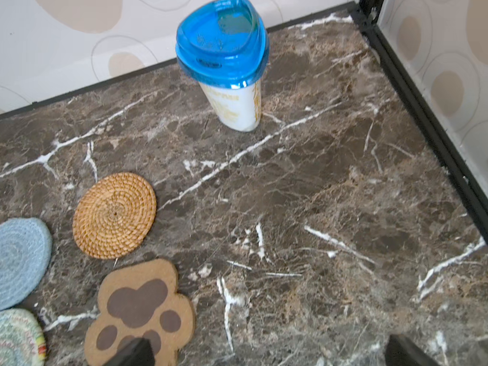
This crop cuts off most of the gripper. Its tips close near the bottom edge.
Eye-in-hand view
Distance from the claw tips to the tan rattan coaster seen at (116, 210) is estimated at 29.2 centimetres.
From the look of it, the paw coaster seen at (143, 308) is 26.5 centimetres from the camera.
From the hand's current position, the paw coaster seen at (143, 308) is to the left.
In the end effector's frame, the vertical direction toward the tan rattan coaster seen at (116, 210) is down.
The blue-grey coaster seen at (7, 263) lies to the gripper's left.
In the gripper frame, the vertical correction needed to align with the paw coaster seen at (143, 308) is 11.9 centimetres down.
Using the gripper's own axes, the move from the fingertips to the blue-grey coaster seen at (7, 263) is 31.9 centimetres left, 9.7 centimetres down and 17.3 centimetres forward.
